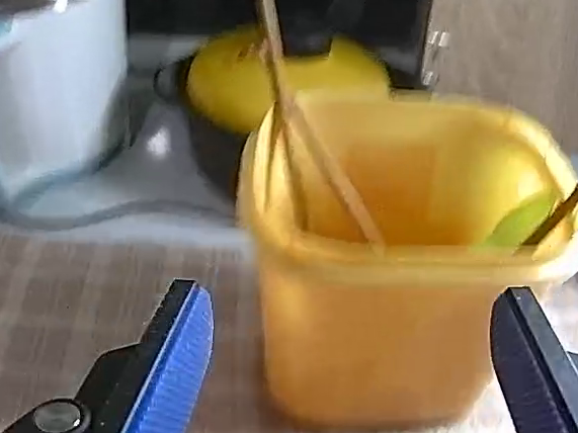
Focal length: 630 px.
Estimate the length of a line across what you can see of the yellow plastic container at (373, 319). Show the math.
True size ≈ 17.9 cm
Opposite edges: (359, 430), (442, 97)
Size in pixels = √((442 − 359)² + (430 − 97)²) = 343 px
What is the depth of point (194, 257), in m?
0.393
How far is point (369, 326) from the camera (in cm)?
24.4
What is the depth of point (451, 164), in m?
0.325
